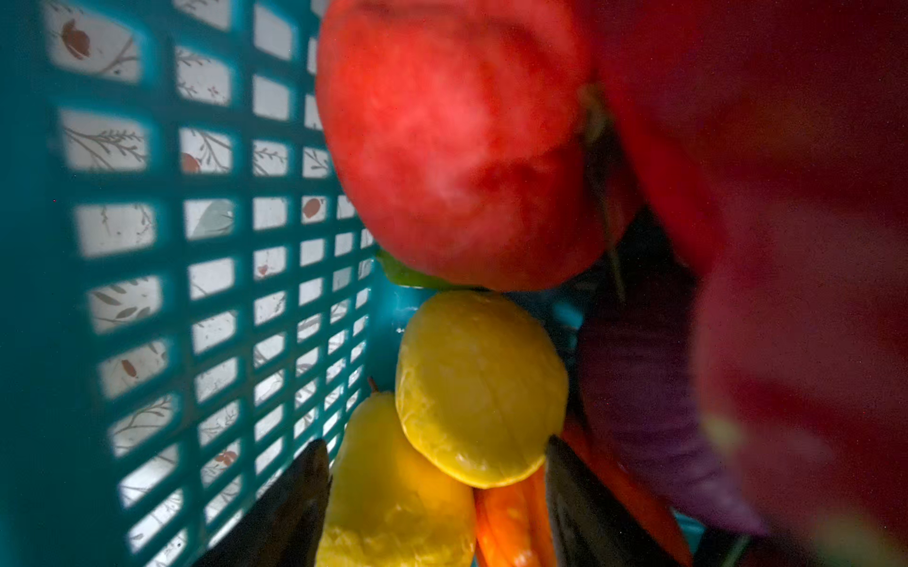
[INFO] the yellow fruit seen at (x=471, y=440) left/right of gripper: Right.
